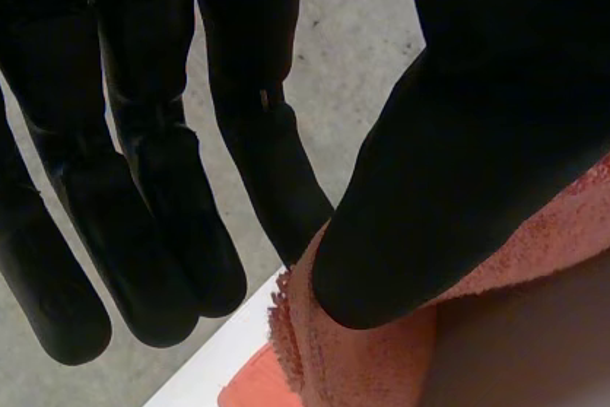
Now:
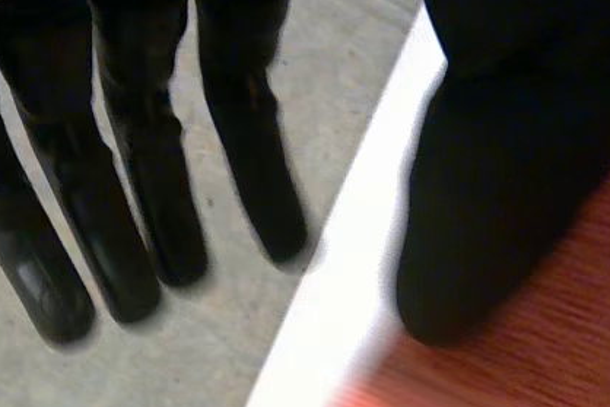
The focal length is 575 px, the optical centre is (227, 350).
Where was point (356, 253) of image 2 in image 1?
[222, 370]
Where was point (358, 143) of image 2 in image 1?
[256, 287]
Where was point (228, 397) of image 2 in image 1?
out of view
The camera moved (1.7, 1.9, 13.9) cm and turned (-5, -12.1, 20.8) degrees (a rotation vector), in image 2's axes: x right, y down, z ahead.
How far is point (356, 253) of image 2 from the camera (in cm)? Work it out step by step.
Same point in image 1: (222, 370)
Lens distortion: small
Without the rotation = (222, 370) rotated by (5, 12.1, -20.8) degrees = (341, 299)
Shift in y = 299 - 253 = 46 px
Pixels from centre = 299 - 350 = -51 px
Depth = (focal length × move down - pixels from centre × move ahead) / shift = (575 × 1.9 - (-51) × 13.9) / 46 = (1092.5 - (-708.9)) / 46 = 1801.4 / 46 = 39.2 cm
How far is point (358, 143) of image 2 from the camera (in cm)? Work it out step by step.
Same point in image 1: (256, 287)
Lens distortion: small
Without the rotation = (256, 287) rotated by (5, 12.1, -20.8) degrees = (344, 205)
Shift in y = 205 - 143 = 62 px
Pixels from centre = 205 - 350 = -145 px
Depth = (focal length × move down - pixels from centre × move ahead) / shift = (575 × 1.9 - (-145) × 13.9) / 62 = (1092.5 - (-2015.5)) / 62 = 3108 / 62 = 50.1 cm
